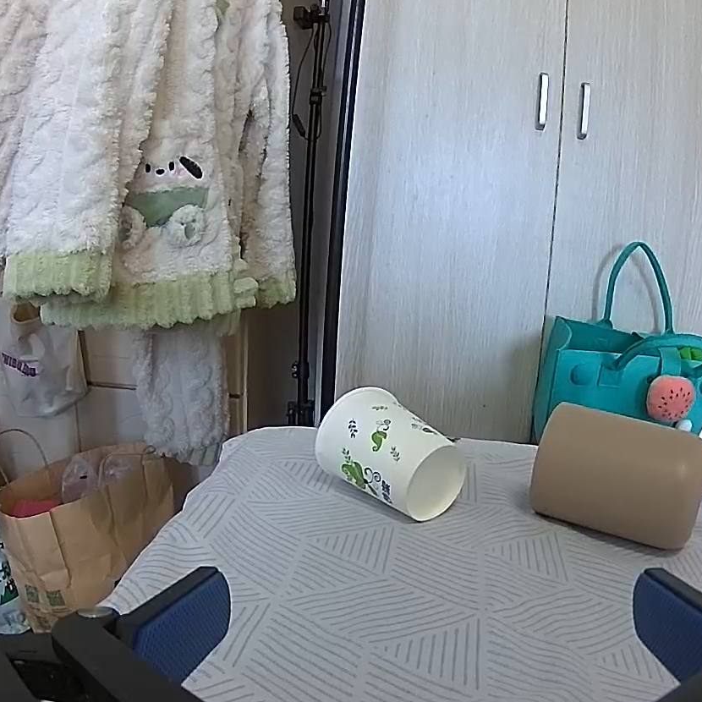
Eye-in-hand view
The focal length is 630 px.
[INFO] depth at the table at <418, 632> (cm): 28
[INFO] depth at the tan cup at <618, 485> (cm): 37
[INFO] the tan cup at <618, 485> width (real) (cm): 8
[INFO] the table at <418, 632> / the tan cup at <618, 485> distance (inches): 6
